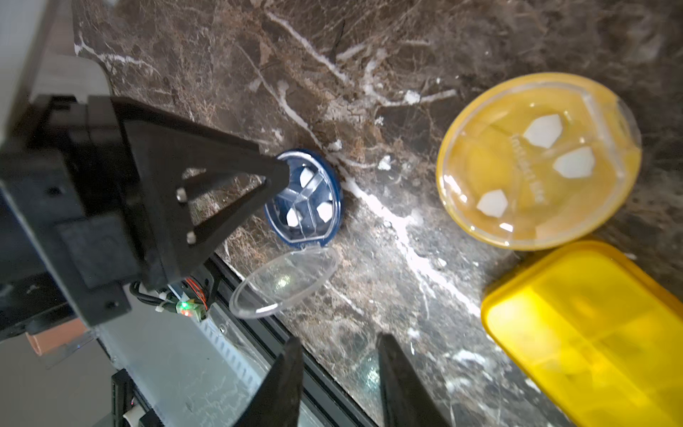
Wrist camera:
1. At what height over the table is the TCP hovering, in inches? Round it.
4 inches
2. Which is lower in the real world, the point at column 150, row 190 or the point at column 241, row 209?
the point at column 241, row 209
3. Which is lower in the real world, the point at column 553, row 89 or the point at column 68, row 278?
the point at column 553, row 89
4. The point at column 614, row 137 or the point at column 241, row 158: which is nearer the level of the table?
the point at column 614, row 137
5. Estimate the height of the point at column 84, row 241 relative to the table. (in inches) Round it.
5 inches
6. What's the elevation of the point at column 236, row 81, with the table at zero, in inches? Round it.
0 inches
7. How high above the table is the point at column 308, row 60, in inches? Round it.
0 inches
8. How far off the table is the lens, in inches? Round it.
6 inches
